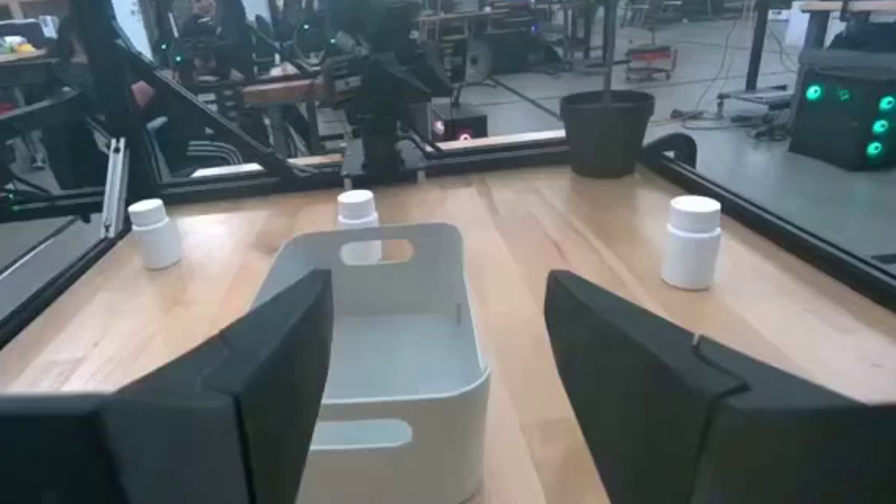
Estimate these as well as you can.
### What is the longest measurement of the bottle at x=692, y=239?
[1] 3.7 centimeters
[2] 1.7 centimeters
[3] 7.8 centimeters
[3] 7.8 centimeters

